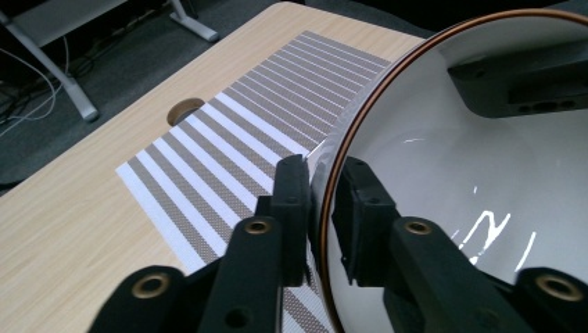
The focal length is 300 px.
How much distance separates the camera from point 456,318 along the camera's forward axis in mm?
45

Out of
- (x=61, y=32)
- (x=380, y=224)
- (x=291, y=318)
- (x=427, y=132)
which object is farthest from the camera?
(x=61, y=32)

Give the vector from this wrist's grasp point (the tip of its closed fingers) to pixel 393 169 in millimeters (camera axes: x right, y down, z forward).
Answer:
(36, -6, 26)

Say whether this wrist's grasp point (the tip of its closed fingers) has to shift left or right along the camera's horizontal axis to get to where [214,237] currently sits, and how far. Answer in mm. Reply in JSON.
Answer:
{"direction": "left", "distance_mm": 78}

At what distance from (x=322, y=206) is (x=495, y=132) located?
0.10 metres

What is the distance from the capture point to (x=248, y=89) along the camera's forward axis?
0.37 m

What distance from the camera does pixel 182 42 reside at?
177.5 centimetres

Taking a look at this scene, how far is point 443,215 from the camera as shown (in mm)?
150

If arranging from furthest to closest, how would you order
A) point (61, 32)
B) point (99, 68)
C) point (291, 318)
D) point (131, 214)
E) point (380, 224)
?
1. point (99, 68)
2. point (61, 32)
3. point (131, 214)
4. point (291, 318)
5. point (380, 224)

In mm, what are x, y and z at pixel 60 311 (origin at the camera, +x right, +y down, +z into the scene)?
(-192, 119, 246)

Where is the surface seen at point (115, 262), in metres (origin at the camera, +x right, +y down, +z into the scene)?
(-0.157, 0.084, 0.262)

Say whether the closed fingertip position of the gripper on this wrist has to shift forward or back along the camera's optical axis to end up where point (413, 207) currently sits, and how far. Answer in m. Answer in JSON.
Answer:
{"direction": "forward", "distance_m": 0.032}

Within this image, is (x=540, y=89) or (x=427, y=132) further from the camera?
(x=427, y=132)

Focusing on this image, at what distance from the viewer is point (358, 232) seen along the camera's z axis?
75mm

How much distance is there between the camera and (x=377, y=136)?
0.420 feet

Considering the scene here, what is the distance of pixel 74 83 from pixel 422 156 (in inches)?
80.24

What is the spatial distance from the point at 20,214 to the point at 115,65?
5.751 ft

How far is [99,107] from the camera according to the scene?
60.78 inches

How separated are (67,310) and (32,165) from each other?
1524 mm

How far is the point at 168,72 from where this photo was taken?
161.3 centimetres

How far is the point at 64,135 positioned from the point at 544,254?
182.3cm

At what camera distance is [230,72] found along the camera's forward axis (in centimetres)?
39.5

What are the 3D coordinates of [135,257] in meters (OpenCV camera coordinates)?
(-0.139, 0.079, 0.262)

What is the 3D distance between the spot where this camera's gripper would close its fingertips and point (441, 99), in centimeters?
5.8

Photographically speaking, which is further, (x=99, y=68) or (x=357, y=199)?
(x=99, y=68)

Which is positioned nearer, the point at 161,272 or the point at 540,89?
the point at 161,272

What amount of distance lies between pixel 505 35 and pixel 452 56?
0.051ft
